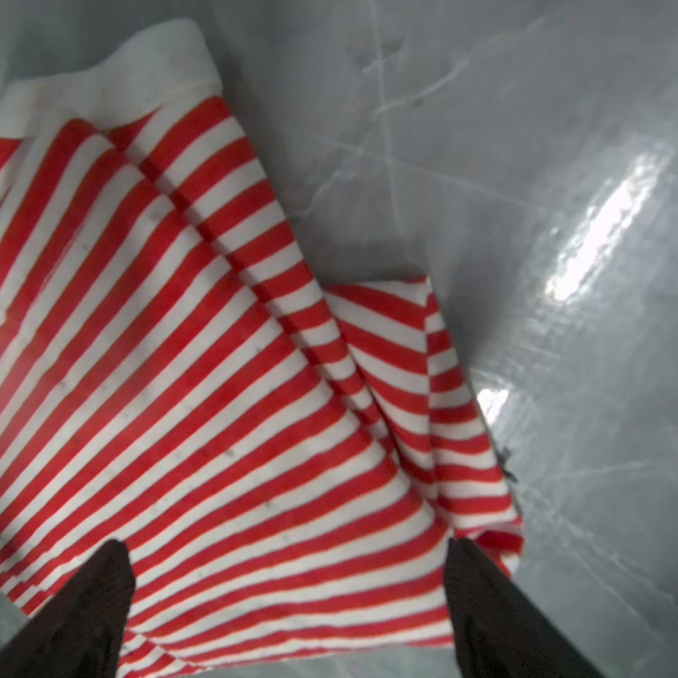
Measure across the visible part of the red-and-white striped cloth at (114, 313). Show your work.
Physical size ≈ 18.0 cm
Edges: (16, 84), (263, 660)
Size in pixels = sqrt((263 - 16)^2 + (660 - 84)^2) = 627 px
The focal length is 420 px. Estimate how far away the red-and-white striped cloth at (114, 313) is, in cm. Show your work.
Distance = focal length * physical size / size in pixels = 420 * 18.0 / 627 = 12.1 cm
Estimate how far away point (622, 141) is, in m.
0.082
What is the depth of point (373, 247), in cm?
10.3
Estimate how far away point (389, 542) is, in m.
0.114
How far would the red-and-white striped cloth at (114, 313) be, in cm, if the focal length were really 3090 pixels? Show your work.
Distance = focal length * physical size / size in pixels = 3090 * 18.0 / 627 = 88.7 cm
